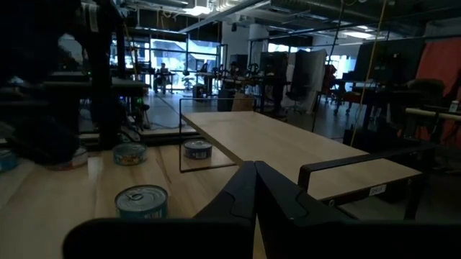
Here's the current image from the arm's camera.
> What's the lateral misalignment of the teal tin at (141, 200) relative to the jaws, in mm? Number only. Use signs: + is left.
160
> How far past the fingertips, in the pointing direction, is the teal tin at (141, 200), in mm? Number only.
226
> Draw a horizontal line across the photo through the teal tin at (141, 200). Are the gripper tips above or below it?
above
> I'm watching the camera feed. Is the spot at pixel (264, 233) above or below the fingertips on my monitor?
below
